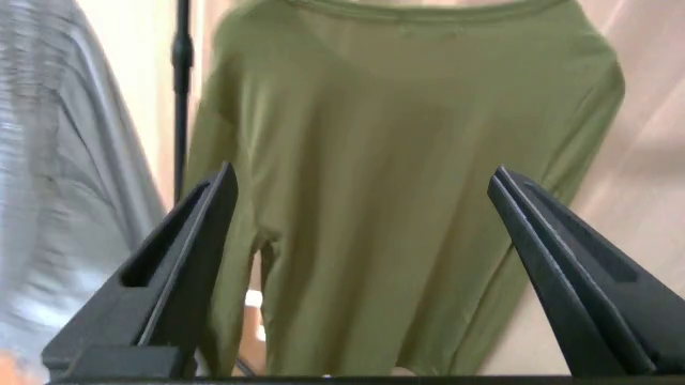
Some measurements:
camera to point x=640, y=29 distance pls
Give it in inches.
Estimated at 15.7 in.

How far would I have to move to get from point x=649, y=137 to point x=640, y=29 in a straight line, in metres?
About 0.133 m, straight-line.

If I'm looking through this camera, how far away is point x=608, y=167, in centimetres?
Around 46.9 cm.

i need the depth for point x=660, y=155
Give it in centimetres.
The camera is 43.6 cm from point x=660, y=155.

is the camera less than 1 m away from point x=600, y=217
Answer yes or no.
yes

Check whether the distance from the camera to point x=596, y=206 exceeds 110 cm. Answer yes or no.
no

